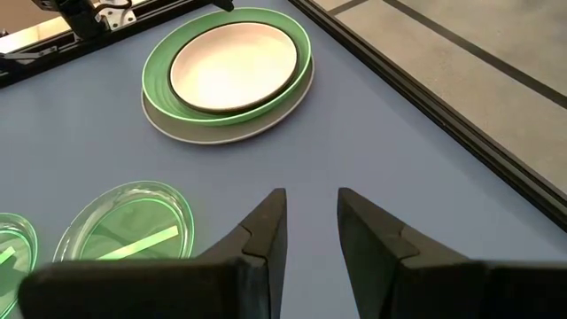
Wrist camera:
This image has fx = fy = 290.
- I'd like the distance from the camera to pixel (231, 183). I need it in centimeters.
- 35.0 centimeters.
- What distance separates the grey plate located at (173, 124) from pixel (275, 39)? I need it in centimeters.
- 21.4 centimeters.
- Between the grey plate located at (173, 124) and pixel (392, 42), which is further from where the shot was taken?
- Pixel (392, 42).
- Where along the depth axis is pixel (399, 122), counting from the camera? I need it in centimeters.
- 37.1 centimeters.
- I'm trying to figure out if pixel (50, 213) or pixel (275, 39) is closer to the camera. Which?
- Pixel (50, 213).
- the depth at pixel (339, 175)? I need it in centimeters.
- 33.9 centimeters.
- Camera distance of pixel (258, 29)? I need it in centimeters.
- 47.9 centimeters.
